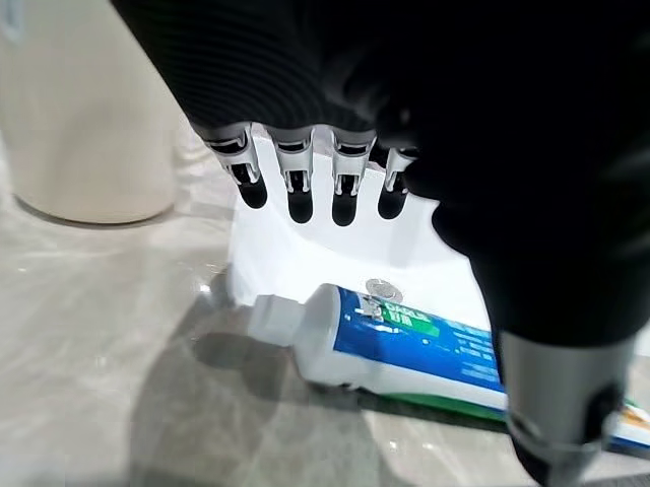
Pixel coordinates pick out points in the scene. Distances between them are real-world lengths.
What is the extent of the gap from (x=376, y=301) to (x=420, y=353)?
3.6 centimetres

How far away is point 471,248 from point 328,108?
52mm

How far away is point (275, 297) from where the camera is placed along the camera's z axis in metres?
0.152

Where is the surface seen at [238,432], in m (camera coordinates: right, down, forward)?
(-0.043, 0.076, 0.142)

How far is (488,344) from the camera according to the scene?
0.568ft

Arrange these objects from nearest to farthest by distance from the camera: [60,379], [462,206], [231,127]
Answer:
[462,206]
[231,127]
[60,379]

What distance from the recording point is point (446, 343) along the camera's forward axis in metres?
0.166

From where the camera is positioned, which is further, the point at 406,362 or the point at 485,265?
the point at 406,362

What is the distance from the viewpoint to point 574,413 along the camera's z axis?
2.47 inches

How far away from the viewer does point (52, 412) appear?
0.135 meters

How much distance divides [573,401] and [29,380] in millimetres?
199

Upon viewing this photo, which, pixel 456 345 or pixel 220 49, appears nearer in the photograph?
pixel 220 49

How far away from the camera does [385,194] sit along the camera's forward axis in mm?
164

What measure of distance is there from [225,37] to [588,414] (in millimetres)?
106

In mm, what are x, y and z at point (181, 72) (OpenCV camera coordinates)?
(-37, -46, 76)

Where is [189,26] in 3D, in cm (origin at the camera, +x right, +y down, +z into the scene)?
(-2.9, -4.8, 6.4)

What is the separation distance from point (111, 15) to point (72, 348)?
0.599ft

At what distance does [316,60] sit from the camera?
6.2cm

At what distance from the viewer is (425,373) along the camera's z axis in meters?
0.156

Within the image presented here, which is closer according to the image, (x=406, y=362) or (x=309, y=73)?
(x=309, y=73)

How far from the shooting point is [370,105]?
6.4 centimetres

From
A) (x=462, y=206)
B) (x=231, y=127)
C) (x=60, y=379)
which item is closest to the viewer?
(x=462, y=206)

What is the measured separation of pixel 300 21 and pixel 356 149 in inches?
2.76
